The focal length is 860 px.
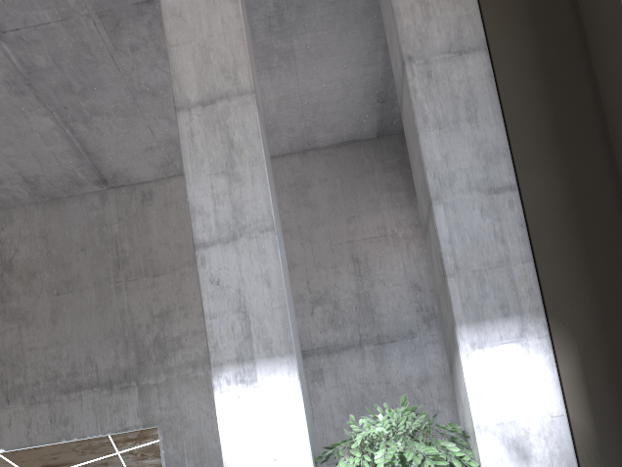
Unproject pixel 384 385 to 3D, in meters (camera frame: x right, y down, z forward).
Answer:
(0.64, 1.28, 7.27)

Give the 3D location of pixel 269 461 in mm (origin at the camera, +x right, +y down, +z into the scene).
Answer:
(-186, 1023, 3780)

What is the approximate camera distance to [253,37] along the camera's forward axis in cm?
639

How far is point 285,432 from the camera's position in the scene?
3.82 m

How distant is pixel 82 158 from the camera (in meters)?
7.51

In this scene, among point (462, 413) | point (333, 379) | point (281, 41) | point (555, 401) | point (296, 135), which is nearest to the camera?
point (555, 401)

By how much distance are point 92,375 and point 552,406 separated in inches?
190

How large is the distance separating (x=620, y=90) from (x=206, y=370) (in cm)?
450

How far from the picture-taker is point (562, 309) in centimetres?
392

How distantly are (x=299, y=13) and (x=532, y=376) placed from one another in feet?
11.0

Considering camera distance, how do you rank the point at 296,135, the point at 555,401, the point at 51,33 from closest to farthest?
1. the point at 555,401
2. the point at 51,33
3. the point at 296,135

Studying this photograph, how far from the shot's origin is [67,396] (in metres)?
7.44

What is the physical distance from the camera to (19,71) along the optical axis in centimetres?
627

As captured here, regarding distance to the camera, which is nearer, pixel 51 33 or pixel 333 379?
pixel 51 33

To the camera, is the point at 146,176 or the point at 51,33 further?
the point at 146,176

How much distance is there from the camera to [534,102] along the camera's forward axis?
4.29 metres

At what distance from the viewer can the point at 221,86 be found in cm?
446

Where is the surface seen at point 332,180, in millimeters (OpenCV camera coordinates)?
(186, -458, 7973)

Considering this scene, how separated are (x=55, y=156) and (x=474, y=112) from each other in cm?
427

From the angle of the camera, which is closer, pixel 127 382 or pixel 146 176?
pixel 127 382

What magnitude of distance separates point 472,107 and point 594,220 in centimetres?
79

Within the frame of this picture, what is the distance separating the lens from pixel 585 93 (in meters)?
4.29

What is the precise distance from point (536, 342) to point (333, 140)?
4.39m
